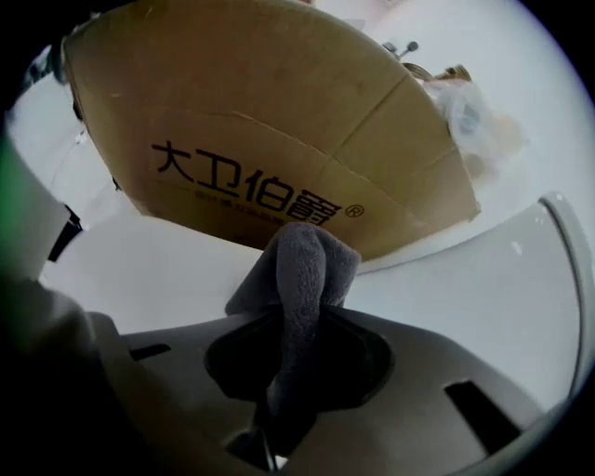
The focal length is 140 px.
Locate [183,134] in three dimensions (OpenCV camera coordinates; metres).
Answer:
(-0.151, -0.133, 0.128)

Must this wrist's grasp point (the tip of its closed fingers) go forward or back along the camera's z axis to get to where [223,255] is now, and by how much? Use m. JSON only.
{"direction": "forward", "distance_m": 0.047}

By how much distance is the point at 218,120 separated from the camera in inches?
4.69

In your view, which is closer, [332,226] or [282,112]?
[282,112]

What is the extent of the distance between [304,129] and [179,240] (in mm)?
189

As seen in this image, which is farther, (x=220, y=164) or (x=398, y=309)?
(x=220, y=164)

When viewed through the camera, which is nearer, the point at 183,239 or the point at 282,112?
the point at 282,112

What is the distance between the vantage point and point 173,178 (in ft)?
0.617

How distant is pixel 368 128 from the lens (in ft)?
0.392

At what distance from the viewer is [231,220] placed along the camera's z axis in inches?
11.43

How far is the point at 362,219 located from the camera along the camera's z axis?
24.9 cm

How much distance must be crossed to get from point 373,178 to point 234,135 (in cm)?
18.4

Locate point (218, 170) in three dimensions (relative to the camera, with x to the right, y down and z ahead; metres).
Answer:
(-0.120, -0.097, 0.181)

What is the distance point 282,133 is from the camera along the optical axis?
135mm

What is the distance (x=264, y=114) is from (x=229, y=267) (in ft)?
0.566

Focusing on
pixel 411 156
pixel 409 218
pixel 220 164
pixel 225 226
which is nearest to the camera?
pixel 411 156

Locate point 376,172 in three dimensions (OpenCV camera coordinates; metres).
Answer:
(0.101, -0.084, 0.163)

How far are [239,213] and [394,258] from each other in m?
0.272

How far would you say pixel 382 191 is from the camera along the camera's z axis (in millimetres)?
187

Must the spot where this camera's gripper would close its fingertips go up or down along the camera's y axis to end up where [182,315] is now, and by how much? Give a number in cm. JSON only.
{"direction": "down", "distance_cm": 3.5}

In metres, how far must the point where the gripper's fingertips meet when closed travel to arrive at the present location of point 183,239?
0.143

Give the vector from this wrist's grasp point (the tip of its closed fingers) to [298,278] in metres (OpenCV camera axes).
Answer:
(0.007, -0.024, -0.013)

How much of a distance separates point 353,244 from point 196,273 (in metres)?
0.314

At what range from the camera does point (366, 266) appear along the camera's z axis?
0.189 meters

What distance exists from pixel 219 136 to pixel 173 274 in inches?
6.77

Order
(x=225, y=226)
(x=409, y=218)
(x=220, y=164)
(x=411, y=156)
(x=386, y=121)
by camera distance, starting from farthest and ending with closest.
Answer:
(x=225, y=226), (x=409, y=218), (x=220, y=164), (x=411, y=156), (x=386, y=121)

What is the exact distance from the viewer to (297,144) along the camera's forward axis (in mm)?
146
